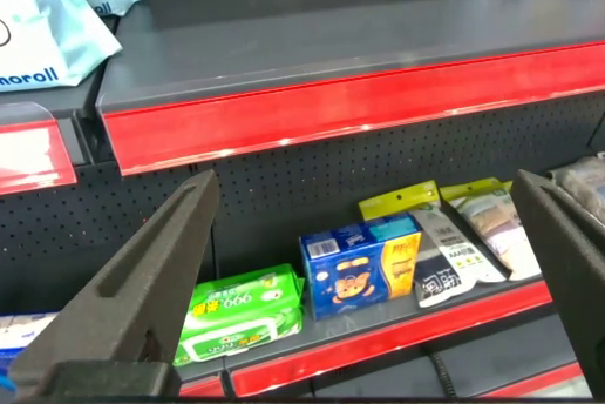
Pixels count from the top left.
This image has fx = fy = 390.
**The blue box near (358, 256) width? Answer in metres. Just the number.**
0.155

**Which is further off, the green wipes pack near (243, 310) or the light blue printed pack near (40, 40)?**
green wipes pack

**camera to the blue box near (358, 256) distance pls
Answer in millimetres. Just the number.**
507

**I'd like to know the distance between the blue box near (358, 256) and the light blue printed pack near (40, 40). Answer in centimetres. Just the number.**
38.3

